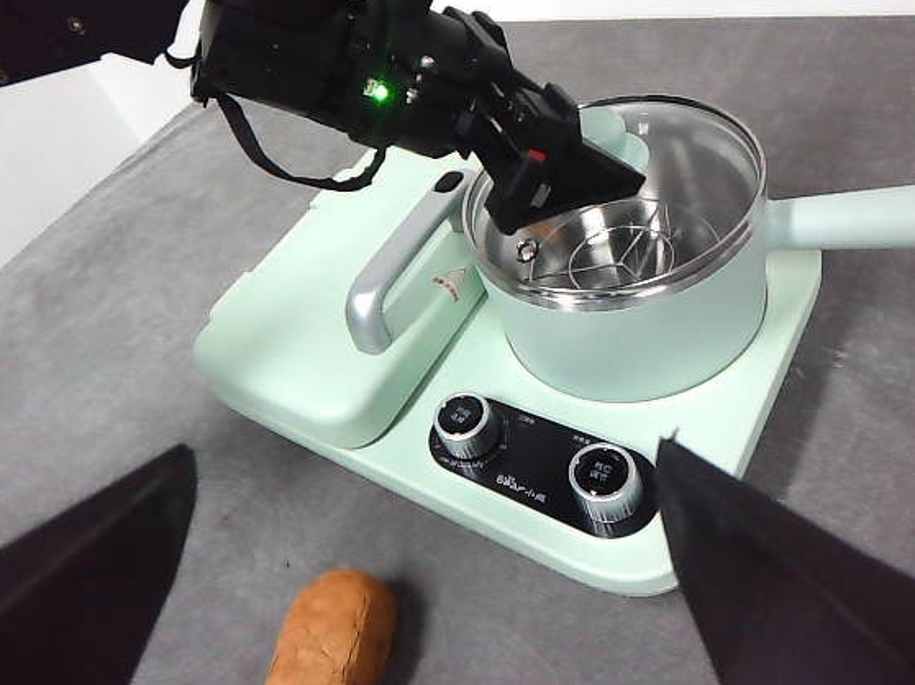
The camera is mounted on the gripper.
The answer for where the lid is vertically in the image relative to the steel pot @ (x=628, y=299) is up.
Relative to the steel pot @ (x=628, y=299), the gripper is on the left.
For the lid to be centred across the width of the image, it must move to the left.
